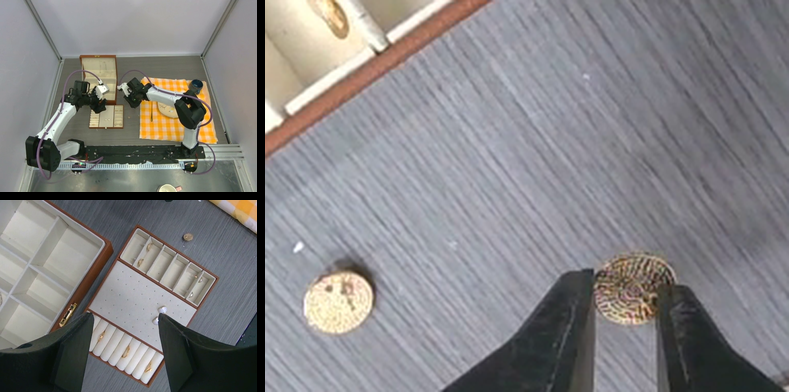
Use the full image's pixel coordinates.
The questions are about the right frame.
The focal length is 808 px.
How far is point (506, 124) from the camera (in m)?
0.170
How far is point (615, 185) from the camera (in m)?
0.173
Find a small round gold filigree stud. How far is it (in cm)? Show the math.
Location: (635, 286)
Endpoints: (610, 321), (648, 255)
Size in pixels = sqrt((648 - 610)^2 + (321 - 255)^2) = 76 px
Real size: about 1.5 cm
Depth = focal length * real size / size in pixels = 808 * 1.5 / 76 = 15.9 cm
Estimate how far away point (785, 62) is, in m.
0.161
